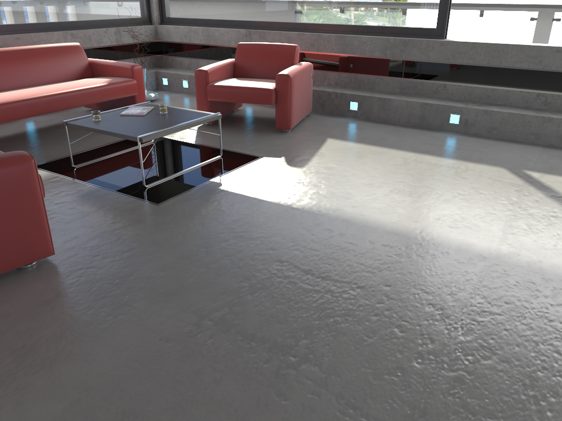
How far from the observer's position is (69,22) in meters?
6.85

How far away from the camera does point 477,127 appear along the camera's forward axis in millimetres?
5508

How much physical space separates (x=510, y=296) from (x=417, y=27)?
437 centimetres

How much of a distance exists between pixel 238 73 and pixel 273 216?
3.27 m

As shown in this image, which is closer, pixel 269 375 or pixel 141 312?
pixel 269 375

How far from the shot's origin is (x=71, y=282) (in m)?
2.71

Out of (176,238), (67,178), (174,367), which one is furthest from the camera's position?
(67,178)

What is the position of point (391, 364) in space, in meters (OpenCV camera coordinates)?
(0.48, 0.67, 2.12)

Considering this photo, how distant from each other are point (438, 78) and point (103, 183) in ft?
13.5

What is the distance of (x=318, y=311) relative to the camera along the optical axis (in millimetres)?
2469

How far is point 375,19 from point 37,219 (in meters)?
5.05

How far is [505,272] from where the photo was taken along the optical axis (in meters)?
2.83

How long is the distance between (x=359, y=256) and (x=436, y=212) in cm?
93

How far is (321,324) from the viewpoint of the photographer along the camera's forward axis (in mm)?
2370

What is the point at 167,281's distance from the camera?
2717 mm

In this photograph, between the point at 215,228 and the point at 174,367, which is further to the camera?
the point at 215,228

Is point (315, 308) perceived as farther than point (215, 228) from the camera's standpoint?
No

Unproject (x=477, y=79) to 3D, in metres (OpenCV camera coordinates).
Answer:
(2.30, -1.53, 5.69)

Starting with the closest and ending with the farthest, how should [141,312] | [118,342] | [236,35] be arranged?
1. [118,342]
2. [141,312]
3. [236,35]

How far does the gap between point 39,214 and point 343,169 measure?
261cm

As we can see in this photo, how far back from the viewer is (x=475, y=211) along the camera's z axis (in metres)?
3.60

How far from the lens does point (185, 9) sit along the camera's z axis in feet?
25.7

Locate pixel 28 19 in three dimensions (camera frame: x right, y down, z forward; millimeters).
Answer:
(-3330, -2520, 6412)
